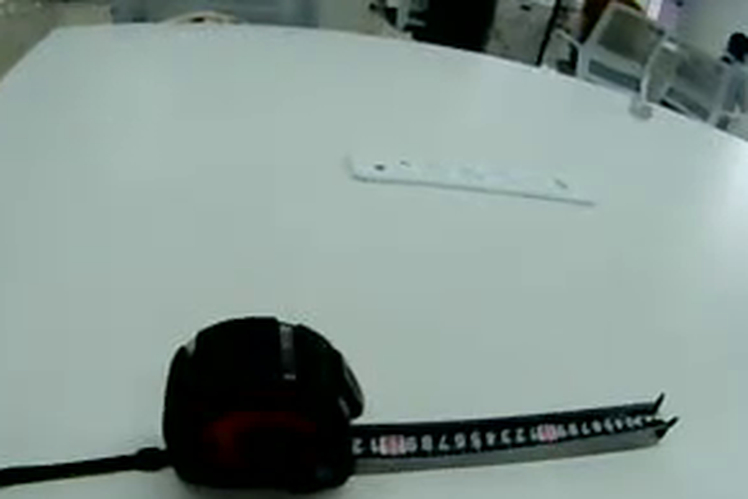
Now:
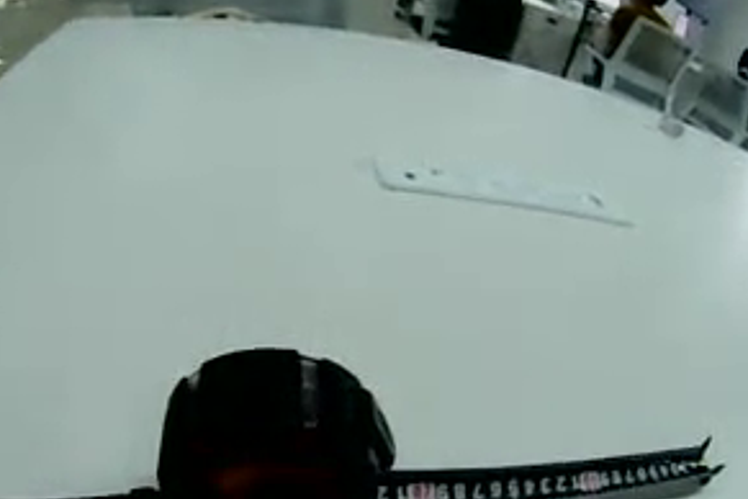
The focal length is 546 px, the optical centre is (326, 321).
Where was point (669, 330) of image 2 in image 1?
[630, 300]
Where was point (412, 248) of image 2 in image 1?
[383, 232]
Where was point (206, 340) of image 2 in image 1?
[196, 315]
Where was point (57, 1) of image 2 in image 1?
[34, 7]
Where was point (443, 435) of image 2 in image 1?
[413, 396]
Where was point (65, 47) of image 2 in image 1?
[51, 56]
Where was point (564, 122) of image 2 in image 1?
[537, 109]
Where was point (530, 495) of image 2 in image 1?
[492, 445]
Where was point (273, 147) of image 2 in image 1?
[252, 145]
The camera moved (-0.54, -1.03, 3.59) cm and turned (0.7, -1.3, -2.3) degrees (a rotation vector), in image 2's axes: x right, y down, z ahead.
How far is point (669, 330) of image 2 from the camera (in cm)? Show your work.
Same point in image 1: (630, 300)
Lens distortion: too large to triangulate
Estimated depth ≈ 39.2 cm
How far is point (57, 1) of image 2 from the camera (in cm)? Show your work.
Same point in image 1: (34, 7)
Lens distortion: too large to triangulate
Estimated depth ≈ 359.1 cm
